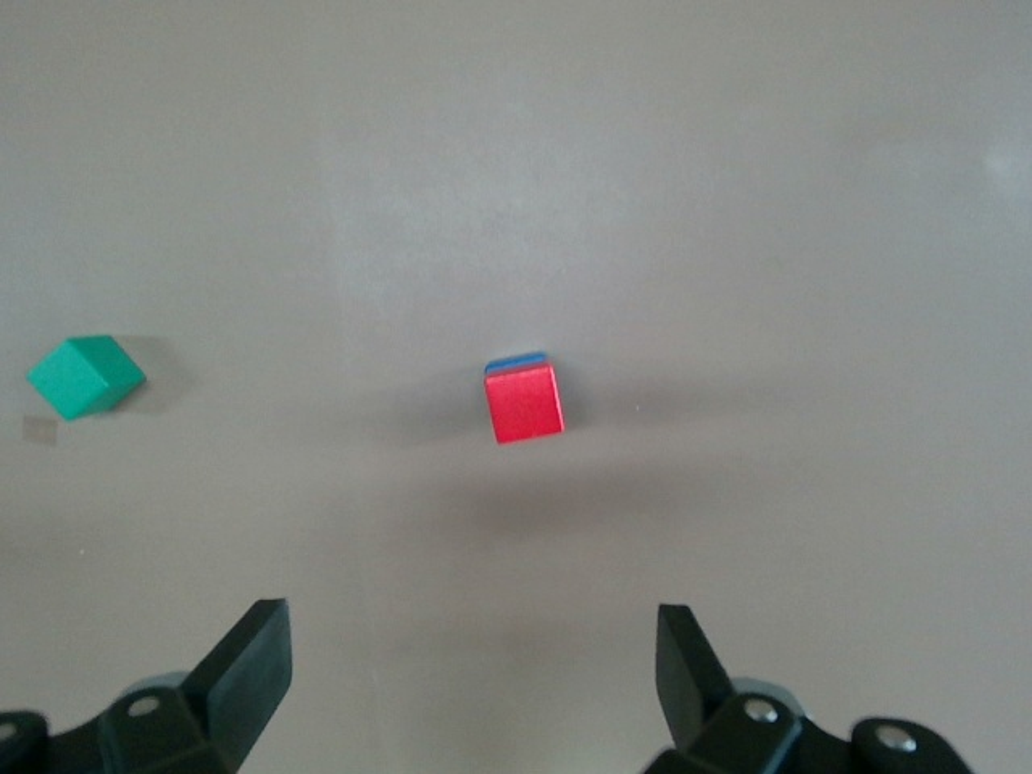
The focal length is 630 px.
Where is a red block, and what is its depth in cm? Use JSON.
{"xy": [524, 402], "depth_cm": 44.7}
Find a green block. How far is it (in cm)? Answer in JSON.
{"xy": [86, 376], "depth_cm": 49.4}
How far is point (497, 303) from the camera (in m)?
0.529
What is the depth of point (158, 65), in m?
0.504
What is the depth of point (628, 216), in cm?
51.7
